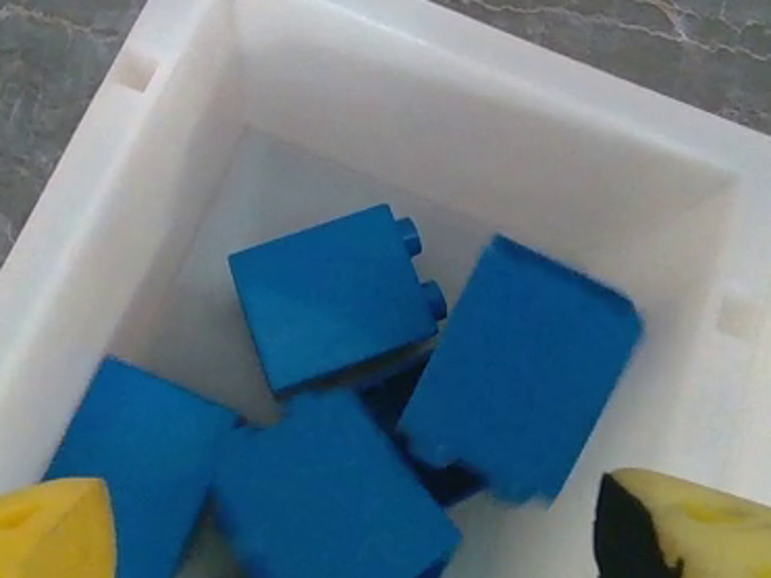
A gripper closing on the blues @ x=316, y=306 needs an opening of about 4 cm.
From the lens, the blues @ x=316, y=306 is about 18 cm away.
